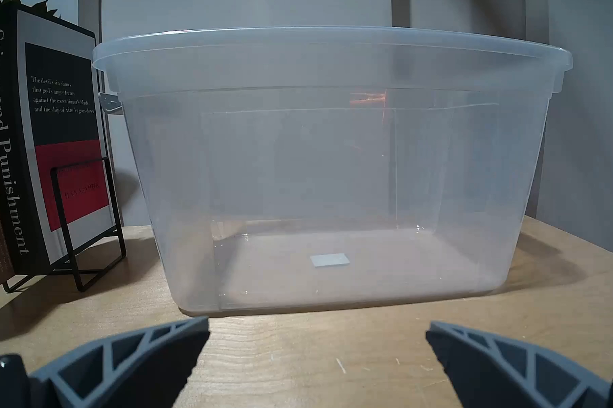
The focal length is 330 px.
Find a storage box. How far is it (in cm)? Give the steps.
Pixel: (330, 178)
Endpoints: (330, 27), (344, 307)
Span in the image = sqrt((344 - 330)^2 + (307 - 27)^2) = 280 px
True span: about 22.5 cm
Distance = focal length * true span / span in the image = 330 * 22.5 / 280 = 26.5 cm
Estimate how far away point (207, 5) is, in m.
1.338
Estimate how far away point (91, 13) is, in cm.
121.5
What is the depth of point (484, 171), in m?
0.268
